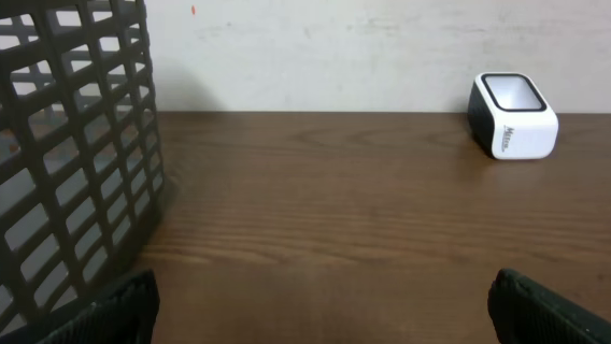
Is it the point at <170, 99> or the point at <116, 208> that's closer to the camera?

point at <116, 208>

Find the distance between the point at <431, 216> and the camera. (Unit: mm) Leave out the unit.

372

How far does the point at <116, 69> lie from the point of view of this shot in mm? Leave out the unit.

277

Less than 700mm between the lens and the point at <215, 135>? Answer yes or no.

yes

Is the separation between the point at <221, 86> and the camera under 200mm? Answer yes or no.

no

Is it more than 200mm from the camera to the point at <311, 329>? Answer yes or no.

yes

